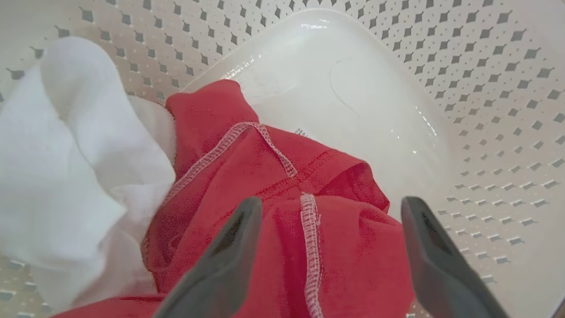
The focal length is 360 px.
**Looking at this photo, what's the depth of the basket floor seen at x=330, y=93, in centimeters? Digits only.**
26.4

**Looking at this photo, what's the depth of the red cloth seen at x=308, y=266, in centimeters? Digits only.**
13.7

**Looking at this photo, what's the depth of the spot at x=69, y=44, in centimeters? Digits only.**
16.2

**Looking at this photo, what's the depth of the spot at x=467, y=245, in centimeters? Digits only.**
16.7

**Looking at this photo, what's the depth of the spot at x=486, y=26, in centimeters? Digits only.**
18.8

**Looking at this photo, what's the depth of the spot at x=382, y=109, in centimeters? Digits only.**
26.2

